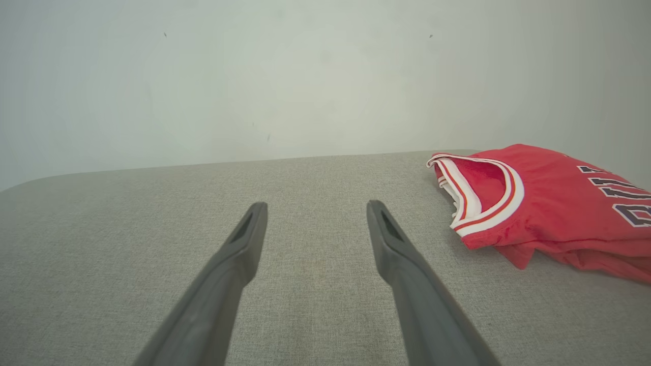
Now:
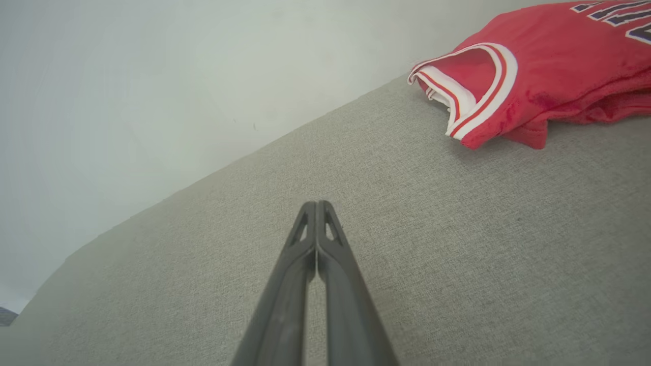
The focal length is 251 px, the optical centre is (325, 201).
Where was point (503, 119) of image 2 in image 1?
[502, 234]
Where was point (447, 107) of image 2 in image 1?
[454, 201]
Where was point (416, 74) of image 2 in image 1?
[436, 161]
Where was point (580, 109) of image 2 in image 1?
[561, 250]
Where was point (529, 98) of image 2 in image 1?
[526, 226]
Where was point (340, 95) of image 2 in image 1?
[357, 143]
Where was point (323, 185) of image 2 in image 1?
[326, 224]
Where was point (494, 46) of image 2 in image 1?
[509, 168]
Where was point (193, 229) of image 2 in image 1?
[182, 213]
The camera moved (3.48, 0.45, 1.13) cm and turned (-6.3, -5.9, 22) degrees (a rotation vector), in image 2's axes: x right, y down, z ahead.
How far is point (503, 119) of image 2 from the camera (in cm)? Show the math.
In image 1: (502, 234)
Lens distortion: small
Corrected for the turn = (502, 234) rotated by (6.3, 5.9, -22) degrees = (539, 128)
Shift in x = 539 - 503 = 36 px
Pixels from centre = 539 - 325 = 214 px
Depth = (focal length * move right - pixels from centre * move ahead) / shift = (251 * 3.48 - 214 * 1.13) / 36 = (873.48 - 241.82) / 36 = 631.66 / 36 = 17.5 cm
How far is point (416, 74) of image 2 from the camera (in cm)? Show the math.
In image 1: (436, 161)
Lens distortion: small
Corrected for the turn = (436, 161) rotated by (6.3, 5.9, -22) degrees = (441, 82)
Shift in x = 441 - 416 = 25 px
Pixels from centre = 441 - 325 = 116 px
Depth = (focal length * move right - pixels from centre * move ahead) / shift = (251 * 3.48 - 116 * 1.13) / 25 = (873.48 - 131.08) / 25 = 742.4 / 25 = 29.7 cm
